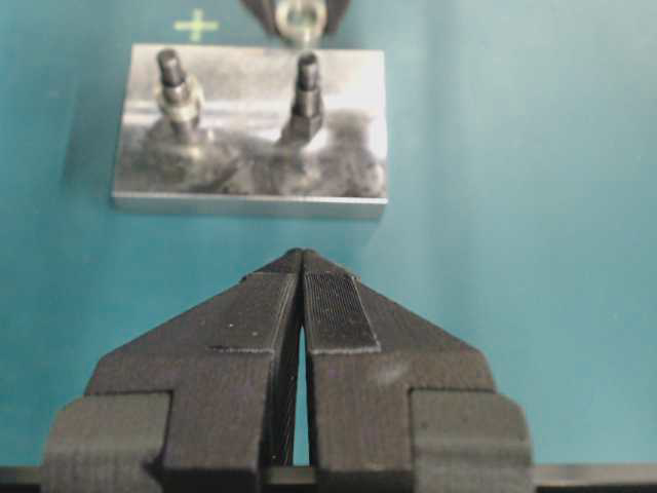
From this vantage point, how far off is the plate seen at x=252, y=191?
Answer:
12.2 inches
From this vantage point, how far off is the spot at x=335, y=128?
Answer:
12.8 inches
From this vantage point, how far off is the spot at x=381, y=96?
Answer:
13.1 inches
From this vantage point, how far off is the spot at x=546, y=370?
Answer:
11.9 inches
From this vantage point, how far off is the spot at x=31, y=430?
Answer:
11.2 inches
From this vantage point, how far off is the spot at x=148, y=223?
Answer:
12.8 inches
